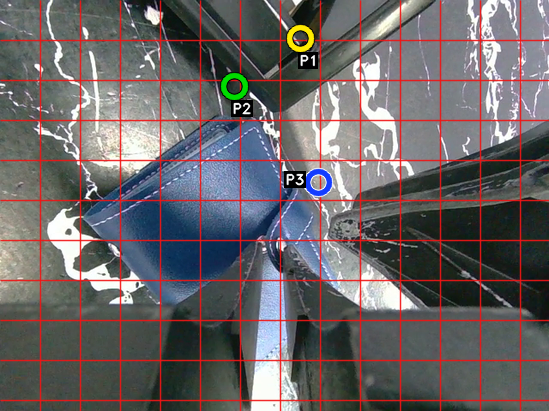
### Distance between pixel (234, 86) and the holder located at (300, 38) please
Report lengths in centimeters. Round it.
5 cm

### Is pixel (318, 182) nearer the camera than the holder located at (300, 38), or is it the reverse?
the holder located at (300, 38)

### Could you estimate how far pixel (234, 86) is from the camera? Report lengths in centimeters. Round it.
15 cm

